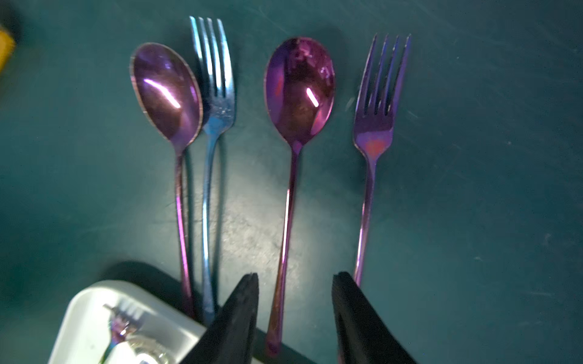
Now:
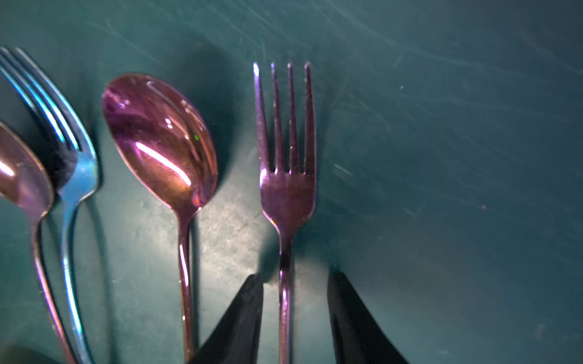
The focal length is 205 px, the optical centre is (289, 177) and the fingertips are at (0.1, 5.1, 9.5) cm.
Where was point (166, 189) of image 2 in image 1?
[289, 125]
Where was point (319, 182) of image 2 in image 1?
[396, 123]
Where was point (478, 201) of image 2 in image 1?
[506, 139]
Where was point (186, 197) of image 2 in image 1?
[304, 129]
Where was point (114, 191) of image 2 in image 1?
[239, 132]
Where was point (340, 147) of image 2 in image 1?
[413, 99]
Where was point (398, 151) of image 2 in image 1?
[452, 102]
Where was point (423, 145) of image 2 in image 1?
[469, 98]
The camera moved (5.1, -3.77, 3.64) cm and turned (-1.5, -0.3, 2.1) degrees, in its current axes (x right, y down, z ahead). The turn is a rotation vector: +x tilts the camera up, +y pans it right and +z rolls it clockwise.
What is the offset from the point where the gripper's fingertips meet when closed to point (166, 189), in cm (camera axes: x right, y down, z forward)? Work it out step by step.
Same point in image 1: (289, 125)
Lens distortion: small
Corrected for the turn = (289, 125) rotated by (1.5, 0.3, -2.1) degrees = (288, 119)
Shift in x = 288 - 166 = 122 px
Pixels from centre = 288 - 289 = -1 px
Depth = (focal length * move right - pixels from centre * move ahead) / shift = (205 * 5.1 - (-1) * 3.64) / 122 = (1045.5 - (-3.64)) / 122 = 1049.14 / 122 = 8.6 cm
Right of the camera = (x - centre x) * depth / focal length = (166 - 289) * 8.6 / 205 = -5.2 cm
Down from the camera = (y - centre y) * depth / focal length = (189 - 177) * 8.6 / 205 = 0.5 cm
From the fingertips = (right, down, depth) - fingertips = (-5.2, 0.5, 8.6) - (0.1, 5.1, 9.5) = (-5.3, -4.6, -0.9) cm
Between the fingers? no
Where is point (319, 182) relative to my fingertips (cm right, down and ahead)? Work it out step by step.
Same point in image 1: (396, 123)
Lens distortion: small
Corrected for the turn = (396, 123) rotated by (1.5, 0.3, -2.1) degrees = (396, 113)
Shift in x = 396 - 319 = 77 px
Pixels from centre = 396 - 289 = 107 px
Depth = (focal length * move right - pixels from centre * move ahead) / shift = (205 * 5.1 - 107 * 3.64) / 77 = (1045.5 - 389.48) / 77 = 656.02 / 77 = 8.5 cm
Right of the camera = (x - centre x) * depth / focal length = (319 - 289) * 8.5 / 205 = 1.2 cm
Down from the camera = (y - centre y) * depth / focal length = (182 - 177) * 8.5 / 205 = 0.2 cm
From the fingertips = (right, down, depth) - fingertips = (1.2, 0.2, 8.5) - (0.1, 5.1, 9.5) = (1.1, -4.9, -1.0) cm
Between the fingers? no
